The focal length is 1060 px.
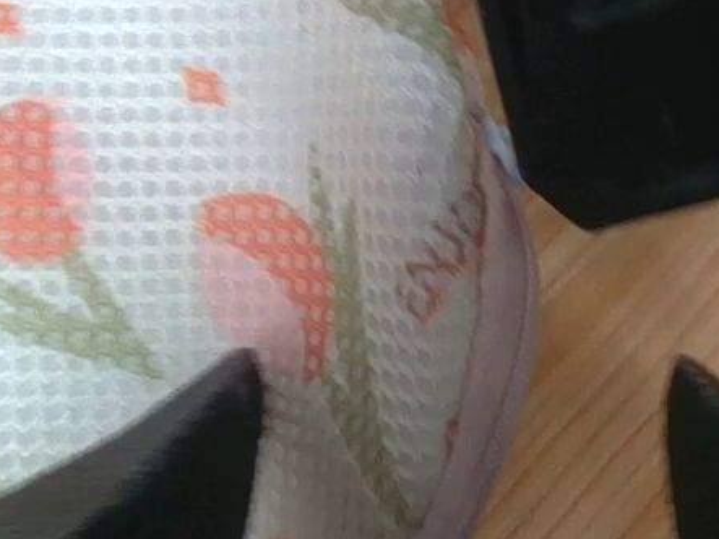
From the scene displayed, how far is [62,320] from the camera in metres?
0.146

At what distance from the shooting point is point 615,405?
17.8 cm

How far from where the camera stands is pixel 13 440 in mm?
149

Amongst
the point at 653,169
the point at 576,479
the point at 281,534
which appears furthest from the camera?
the point at 576,479

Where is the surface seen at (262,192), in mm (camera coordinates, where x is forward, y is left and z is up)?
(142, 12, 10)

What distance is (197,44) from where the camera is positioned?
0.473ft

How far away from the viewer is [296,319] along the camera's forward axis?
0.464 feet

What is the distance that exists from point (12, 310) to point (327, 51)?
0.055m

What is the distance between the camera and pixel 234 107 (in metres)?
0.143

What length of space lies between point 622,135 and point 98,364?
0.078 m

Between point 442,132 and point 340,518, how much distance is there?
0.175ft

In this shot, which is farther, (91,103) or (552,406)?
(552,406)

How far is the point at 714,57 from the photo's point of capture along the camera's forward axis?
9.0 centimetres

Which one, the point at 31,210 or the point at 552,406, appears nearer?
the point at 31,210

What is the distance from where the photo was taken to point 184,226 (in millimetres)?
142

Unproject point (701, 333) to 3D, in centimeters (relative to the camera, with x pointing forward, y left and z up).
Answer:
(17.3, -5.8, -1.1)

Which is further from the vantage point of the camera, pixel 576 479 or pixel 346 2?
pixel 576 479

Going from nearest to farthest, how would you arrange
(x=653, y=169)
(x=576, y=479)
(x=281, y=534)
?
(x=653, y=169)
(x=281, y=534)
(x=576, y=479)

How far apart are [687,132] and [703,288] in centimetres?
7.9

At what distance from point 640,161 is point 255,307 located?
0.058 meters

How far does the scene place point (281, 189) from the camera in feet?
0.465

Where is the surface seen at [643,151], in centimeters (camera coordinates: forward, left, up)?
(10.7, -3.0, 1.2)

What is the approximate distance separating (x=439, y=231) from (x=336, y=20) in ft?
0.105
